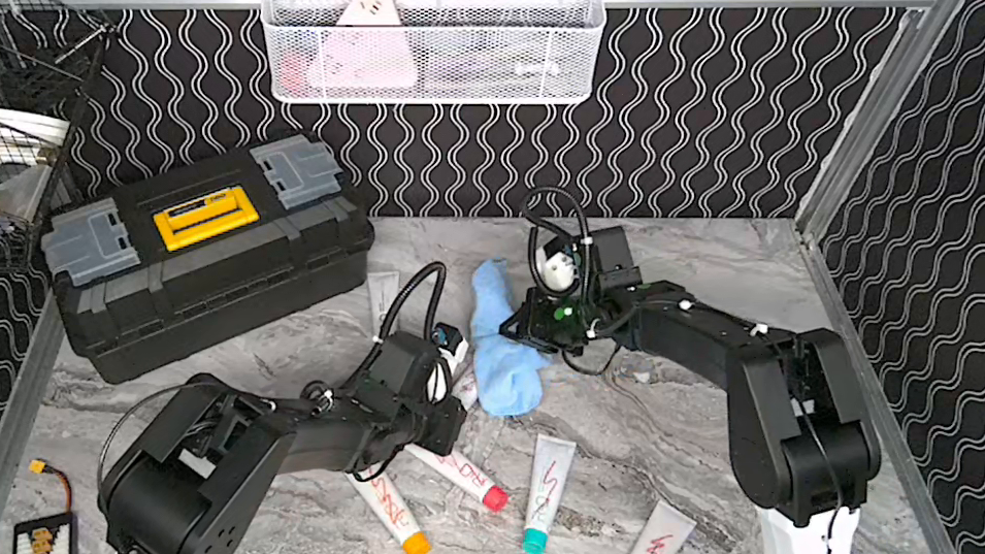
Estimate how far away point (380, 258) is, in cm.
117.6
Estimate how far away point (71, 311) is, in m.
0.913
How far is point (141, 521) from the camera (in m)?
0.530
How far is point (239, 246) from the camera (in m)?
0.978
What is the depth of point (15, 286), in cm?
108.2
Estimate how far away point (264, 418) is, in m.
0.558
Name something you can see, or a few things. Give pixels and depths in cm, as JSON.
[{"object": "white tube teal cap", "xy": [553, 456], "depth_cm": 96.2}, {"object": "black toolbox yellow latch", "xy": [198, 260], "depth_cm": 96.3}, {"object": "white tube dark blue cap", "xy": [668, 526], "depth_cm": 91.0}]
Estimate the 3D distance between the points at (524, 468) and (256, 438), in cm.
49.9
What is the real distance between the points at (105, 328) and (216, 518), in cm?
48.8
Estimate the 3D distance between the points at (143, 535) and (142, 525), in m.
0.008
